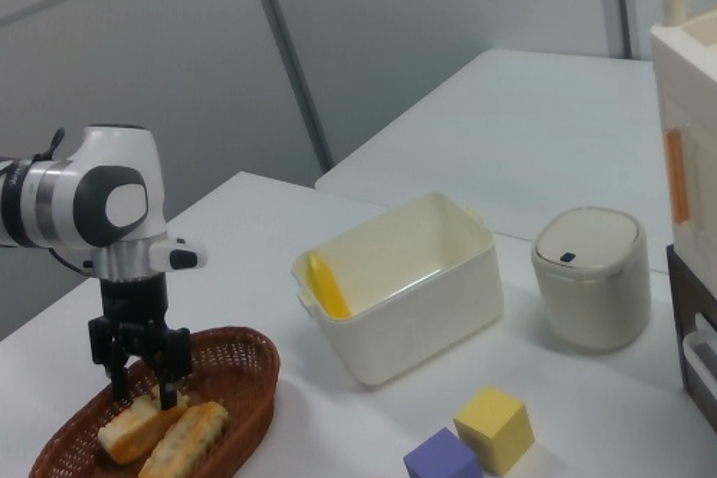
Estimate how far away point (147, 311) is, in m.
1.060
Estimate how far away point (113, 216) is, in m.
0.950
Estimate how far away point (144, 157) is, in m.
1.027
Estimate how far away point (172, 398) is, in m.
1.085
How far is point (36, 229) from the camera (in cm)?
93.8
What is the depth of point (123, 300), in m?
1.047
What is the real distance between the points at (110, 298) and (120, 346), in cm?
7.2
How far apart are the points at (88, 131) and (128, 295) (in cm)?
19.9
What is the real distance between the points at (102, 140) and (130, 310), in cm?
20.7
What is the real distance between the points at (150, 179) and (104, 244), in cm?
10.7
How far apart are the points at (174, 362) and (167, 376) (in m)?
0.029
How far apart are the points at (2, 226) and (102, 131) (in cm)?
15.0
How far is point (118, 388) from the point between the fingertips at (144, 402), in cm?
4.1
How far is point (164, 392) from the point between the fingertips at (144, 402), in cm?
5.2
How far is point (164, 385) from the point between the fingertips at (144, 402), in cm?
5.6
